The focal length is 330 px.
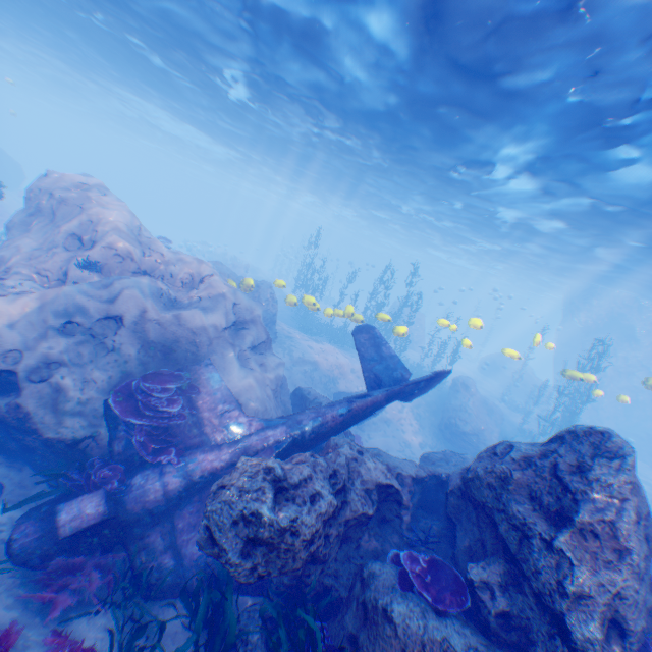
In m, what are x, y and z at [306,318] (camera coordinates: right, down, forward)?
(-1.66, -0.64, 27.17)

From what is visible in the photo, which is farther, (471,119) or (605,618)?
(471,119)

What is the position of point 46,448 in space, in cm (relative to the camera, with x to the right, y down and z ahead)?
(-641, 282, 748)

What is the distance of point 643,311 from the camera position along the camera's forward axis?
29.6 m

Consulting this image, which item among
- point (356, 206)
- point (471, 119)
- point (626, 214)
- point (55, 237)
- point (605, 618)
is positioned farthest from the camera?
point (356, 206)

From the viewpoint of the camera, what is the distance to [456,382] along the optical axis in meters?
23.3

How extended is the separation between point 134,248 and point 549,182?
17346mm

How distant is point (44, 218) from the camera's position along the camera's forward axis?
1180 centimetres

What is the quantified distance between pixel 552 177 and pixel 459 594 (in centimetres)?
1586

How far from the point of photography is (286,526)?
16.1 ft

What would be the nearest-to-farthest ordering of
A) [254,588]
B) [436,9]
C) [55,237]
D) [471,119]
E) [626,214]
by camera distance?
1. [254,588]
2. [436,9]
3. [55,237]
4. [471,119]
5. [626,214]

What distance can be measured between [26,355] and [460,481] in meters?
9.80

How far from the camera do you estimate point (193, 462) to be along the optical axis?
6906 millimetres

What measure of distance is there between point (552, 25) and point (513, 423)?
23483 millimetres

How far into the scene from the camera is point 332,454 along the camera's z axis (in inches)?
257

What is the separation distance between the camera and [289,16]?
1041 centimetres

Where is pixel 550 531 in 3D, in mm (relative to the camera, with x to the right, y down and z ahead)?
(3217, 2939, 4668)

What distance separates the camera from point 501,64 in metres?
9.04

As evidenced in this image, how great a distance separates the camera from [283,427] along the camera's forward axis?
7.66 m

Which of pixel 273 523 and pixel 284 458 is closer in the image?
pixel 273 523

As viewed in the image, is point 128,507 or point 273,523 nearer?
point 273,523

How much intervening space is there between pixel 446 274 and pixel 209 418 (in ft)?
259

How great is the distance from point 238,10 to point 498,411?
25.3m
